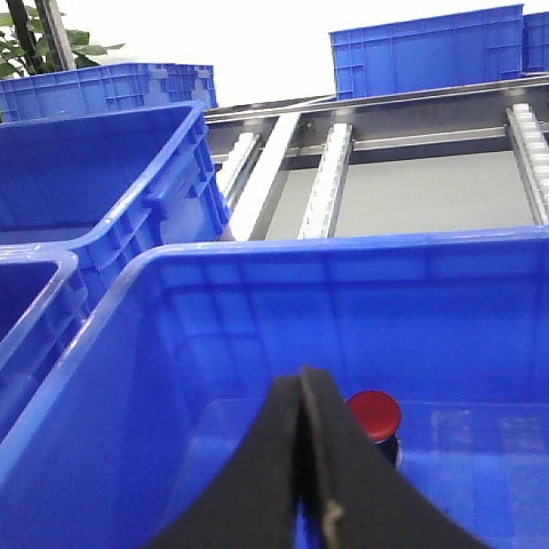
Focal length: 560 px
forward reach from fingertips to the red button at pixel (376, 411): 0.220 metres
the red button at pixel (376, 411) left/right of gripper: Right
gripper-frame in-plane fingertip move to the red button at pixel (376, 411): Right 0.053 metres and down 0.154 metres
